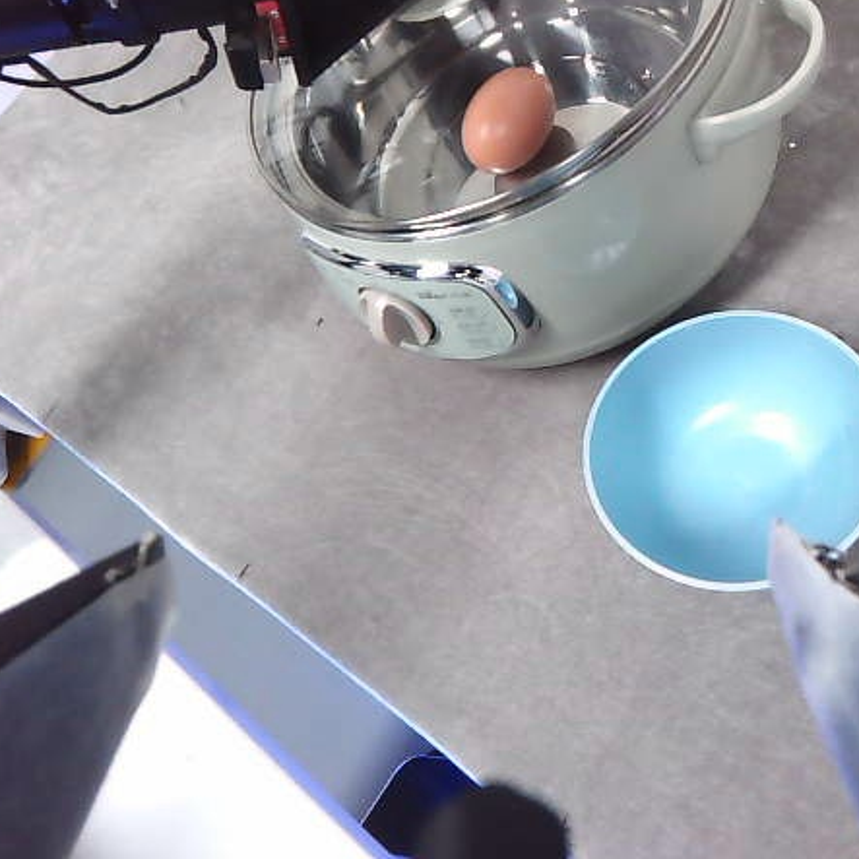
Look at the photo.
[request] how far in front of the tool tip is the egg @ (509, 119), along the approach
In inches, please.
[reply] Around 13.5 inches.
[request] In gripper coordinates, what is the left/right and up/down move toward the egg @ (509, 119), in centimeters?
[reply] Right by 1.5 centimeters / up by 4.1 centimeters.
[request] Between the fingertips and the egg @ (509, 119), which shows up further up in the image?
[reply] The egg @ (509, 119).
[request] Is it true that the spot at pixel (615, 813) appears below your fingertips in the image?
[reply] Yes.
